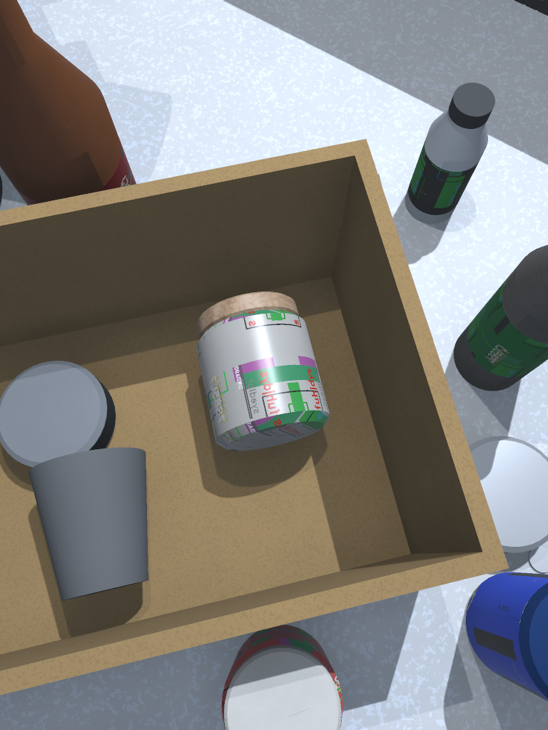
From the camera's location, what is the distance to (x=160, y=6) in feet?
2.06

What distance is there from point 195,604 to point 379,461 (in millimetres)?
178

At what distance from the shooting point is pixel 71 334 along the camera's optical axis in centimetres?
51.2

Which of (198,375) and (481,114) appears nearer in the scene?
(481,114)

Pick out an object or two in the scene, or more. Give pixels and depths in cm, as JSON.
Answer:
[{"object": "can", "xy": [55, 413], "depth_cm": 45.5}, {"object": "jar", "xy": [259, 372], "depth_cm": 41.0}]

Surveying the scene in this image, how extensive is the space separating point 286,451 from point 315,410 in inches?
3.07

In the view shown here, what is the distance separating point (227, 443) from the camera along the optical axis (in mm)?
425

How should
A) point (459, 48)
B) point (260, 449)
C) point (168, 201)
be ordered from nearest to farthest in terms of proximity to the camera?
point (168, 201) → point (260, 449) → point (459, 48)

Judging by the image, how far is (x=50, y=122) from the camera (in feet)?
1.08

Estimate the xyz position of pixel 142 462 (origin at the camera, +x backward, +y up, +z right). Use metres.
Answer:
(-0.431, -0.070, -0.095)

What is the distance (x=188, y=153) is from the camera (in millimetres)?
571

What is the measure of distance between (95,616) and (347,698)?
193mm

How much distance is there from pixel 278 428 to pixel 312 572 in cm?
12.3

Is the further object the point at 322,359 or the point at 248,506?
the point at 322,359

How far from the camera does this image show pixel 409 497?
0.42 meters

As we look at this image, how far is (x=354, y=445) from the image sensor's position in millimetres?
481

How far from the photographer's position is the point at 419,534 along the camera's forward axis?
16.31 inches

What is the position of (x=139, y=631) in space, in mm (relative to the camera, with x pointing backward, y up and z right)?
(-323, -144, -73)
